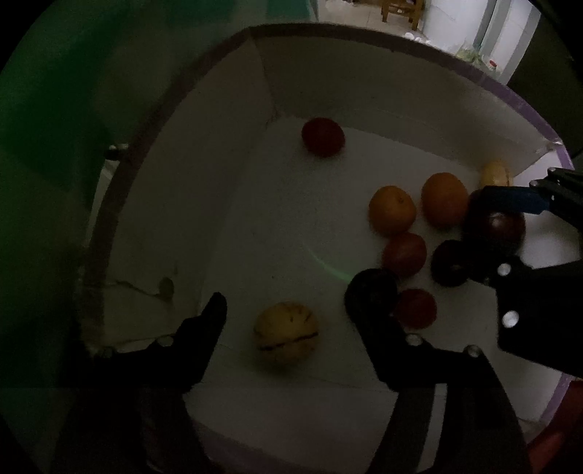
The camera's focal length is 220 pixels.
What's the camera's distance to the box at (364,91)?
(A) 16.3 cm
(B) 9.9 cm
A
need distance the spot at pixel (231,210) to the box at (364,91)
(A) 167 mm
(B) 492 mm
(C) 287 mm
A
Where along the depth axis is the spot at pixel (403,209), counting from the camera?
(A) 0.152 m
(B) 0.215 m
A
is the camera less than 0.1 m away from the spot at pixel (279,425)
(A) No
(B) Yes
A
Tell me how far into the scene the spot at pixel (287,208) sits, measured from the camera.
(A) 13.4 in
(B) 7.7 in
B
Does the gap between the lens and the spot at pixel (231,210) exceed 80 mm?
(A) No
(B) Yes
B
